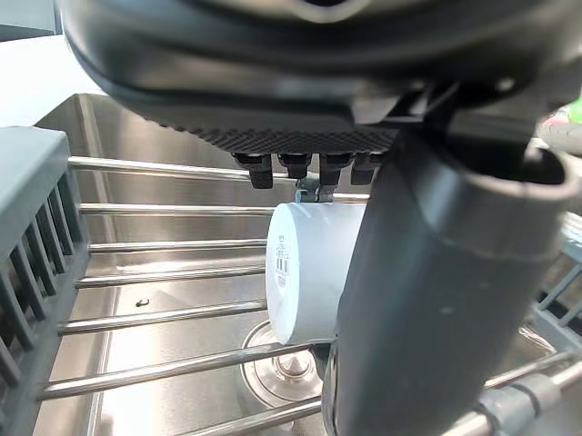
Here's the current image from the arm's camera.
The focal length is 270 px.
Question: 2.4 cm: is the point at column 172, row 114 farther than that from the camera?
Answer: Yes.

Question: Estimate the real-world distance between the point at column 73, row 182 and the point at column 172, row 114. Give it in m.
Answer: Roughly 0.170 m.

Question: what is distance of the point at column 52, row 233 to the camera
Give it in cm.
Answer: Roughly 14.6 cm.

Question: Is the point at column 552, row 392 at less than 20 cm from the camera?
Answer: Yes.

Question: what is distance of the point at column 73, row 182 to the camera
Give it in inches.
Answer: Roughly 6.7 in.

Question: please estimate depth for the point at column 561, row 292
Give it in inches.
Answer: Roughly 8.3 in.

